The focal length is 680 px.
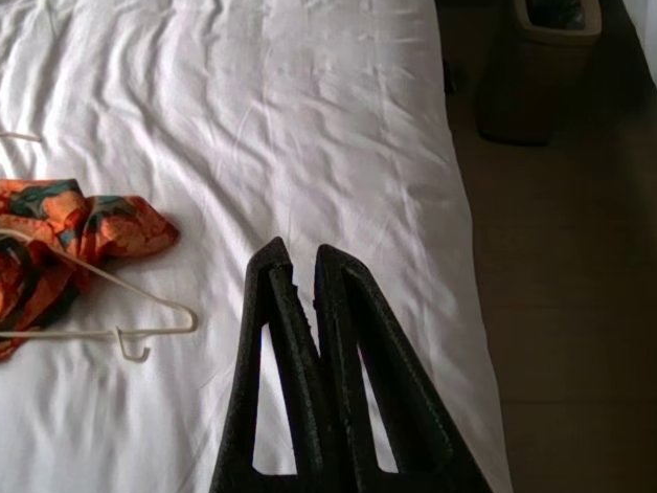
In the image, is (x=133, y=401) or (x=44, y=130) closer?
(x=133, y=401)

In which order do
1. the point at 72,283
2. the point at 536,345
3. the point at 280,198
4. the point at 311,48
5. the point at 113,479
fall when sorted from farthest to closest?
the point at 536,345, the point at 311,48, the point at 280,198, the point at 72,283, the point at 113,479

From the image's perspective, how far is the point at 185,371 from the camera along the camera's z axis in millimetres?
560

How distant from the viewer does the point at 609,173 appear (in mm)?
1598

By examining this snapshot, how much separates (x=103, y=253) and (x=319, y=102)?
31.2cm

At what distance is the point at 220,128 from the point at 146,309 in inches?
9.77

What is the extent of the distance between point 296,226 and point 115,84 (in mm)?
306

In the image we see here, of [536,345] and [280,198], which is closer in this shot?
[280,198]

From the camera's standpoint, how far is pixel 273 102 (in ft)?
2.575

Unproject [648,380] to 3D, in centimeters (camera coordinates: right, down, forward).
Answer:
(59.4, 25.3, 131.1)

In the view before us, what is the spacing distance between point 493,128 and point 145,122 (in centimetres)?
107.2

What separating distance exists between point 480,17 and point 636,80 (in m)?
0.415

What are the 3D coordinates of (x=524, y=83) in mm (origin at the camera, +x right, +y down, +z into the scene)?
(411, -345, 1511)

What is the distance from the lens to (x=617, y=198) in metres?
1.561

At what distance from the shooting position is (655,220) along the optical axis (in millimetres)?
1528

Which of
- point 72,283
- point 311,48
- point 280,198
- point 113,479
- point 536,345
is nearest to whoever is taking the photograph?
point 113,479

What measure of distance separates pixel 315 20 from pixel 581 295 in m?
0.840

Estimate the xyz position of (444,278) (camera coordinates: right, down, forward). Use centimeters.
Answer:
(10.7, 3.2, 65.1)

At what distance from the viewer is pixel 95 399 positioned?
1.786ft

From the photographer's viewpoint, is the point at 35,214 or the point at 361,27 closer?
the point at 35,214

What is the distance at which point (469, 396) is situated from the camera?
22.83 inches

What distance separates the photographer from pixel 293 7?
0.900 meters

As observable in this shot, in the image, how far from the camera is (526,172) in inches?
62.59
